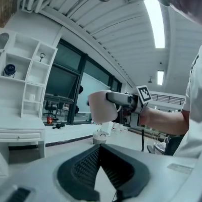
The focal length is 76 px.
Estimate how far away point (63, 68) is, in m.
1.725
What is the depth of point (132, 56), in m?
2.099
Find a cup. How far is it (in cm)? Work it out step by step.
Pixel: (103, 105)
Edge pixels: (100, 91), (108, 122)
Span in pixels = √((108 − 100)² + (122 − 91)²) = 32 px
Actual span ≈ 9.6 cm
Distance = focal length × actual span ÷ span in pixels = 76 × 9.6 ÷ 32 = 22.8 cm
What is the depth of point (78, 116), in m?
2.506
